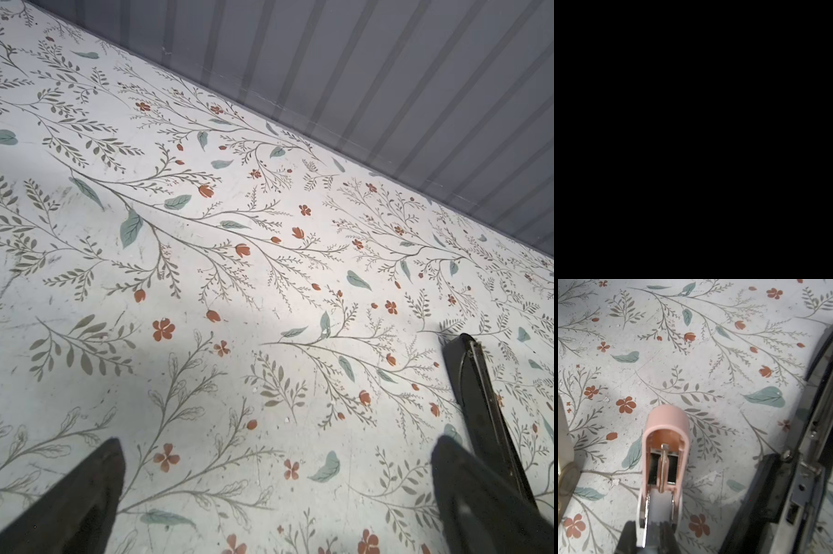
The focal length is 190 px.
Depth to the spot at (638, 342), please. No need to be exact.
189 mm
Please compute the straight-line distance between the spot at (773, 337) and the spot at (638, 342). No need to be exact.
134 mm
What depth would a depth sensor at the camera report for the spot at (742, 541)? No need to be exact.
123 mm
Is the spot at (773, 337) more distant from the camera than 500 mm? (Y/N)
N
